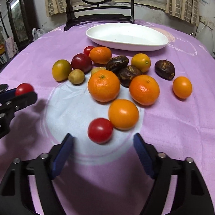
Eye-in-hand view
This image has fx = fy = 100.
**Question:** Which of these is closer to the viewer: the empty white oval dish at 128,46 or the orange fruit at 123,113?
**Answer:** The orange fruit

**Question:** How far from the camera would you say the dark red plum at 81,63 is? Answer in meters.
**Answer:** ~0.171m

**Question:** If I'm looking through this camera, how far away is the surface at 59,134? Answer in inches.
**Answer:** ~5.0in

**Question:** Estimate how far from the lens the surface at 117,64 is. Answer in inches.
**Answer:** ~6.2in

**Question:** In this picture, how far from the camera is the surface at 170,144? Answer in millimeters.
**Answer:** ~112mm

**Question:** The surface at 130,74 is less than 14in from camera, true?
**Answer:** Yes

